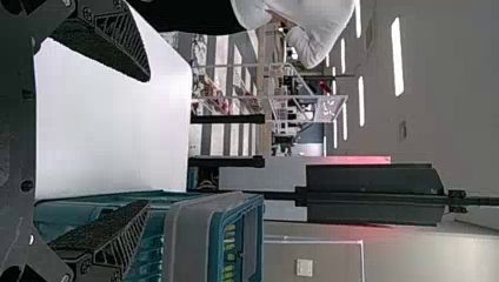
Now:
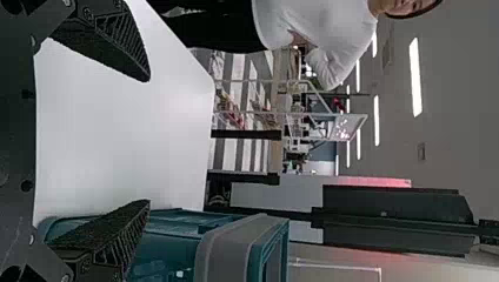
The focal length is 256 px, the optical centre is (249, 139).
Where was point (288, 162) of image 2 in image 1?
[277, 146]
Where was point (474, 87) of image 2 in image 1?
[451, 65]
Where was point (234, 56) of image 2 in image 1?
[217, 41]
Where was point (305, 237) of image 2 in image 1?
[291, 216]
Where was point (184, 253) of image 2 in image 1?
[155, 222]
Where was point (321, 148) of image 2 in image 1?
[309, 131]
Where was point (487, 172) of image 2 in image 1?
[462, 146]
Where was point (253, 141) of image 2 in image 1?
[240, 126]
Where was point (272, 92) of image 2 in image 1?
[258, 76]
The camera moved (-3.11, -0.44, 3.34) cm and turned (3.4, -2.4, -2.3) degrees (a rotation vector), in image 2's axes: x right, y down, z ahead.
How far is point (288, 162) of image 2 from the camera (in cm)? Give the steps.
Same point in image 1: (277, 146)
Lens distortion: small
With the camera's turn undone = (277, 146) rotated by (-3.4, 2.4, 2.3) degrees = (287, 163)
Disparity in x = 287 - 288 = -1 px, too small to triangulate
Estimated depth ≈ 555.5 cm
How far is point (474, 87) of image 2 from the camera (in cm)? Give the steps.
Same point in image 1: (451, 65)
Lens distortion: small
With the camera's turn undone = (451, 65) rotated by (-3.4, 2.4, 2.3) degrees = (468, 87)
Disparity in x = 468 - 474 = -6 px, too small to triangulate
Estimated depth ≈ 272.2 cm
